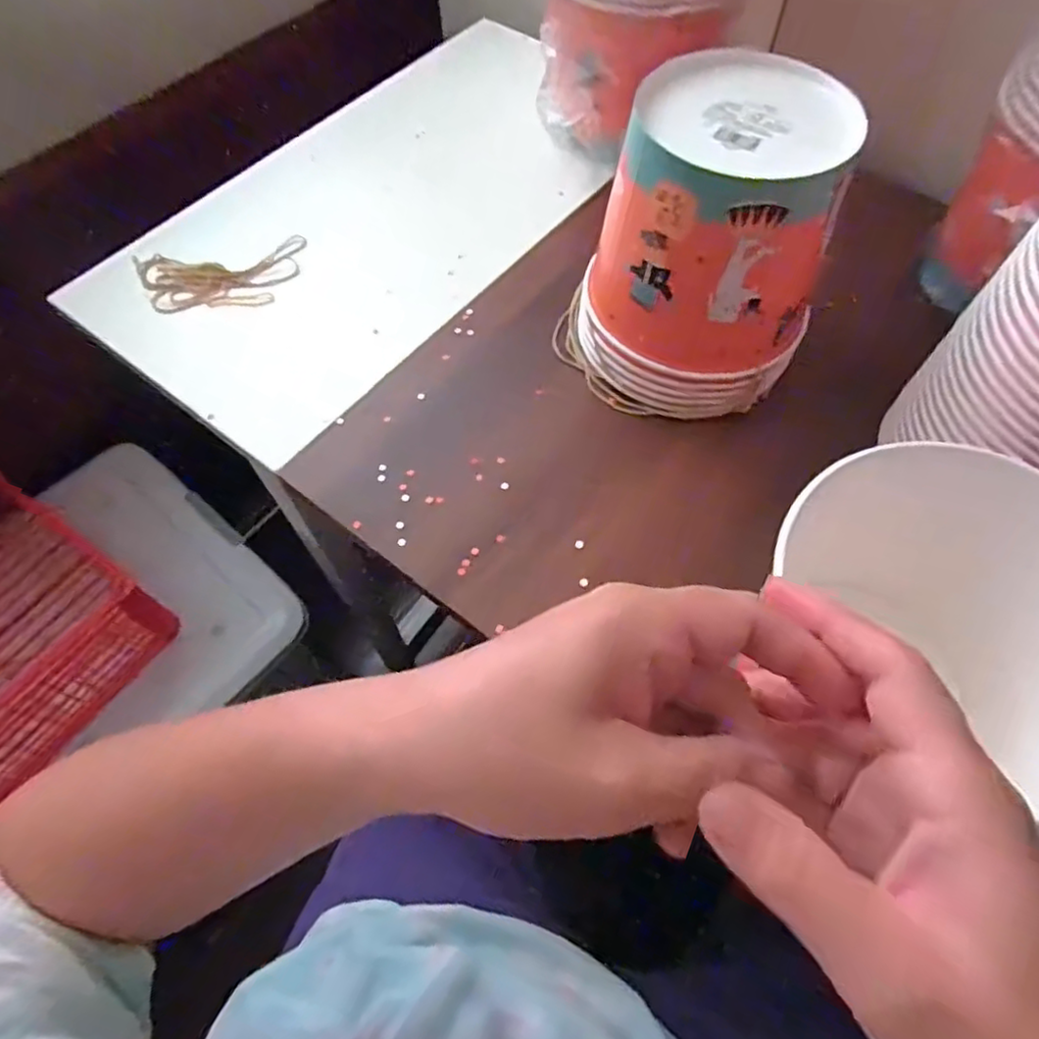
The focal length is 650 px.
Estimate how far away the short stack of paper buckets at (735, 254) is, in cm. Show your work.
Edge pixels: (769, 54), (660, 416)
Physical span ≈ 25.5 cm
Apparent span = √((769 − 660)² + (416 − 54)²) = 378 px
Distance from the camera = focal length × physical span ÷ apparent span = 650 × 25.5 ÷ 378 = 43.8 cm
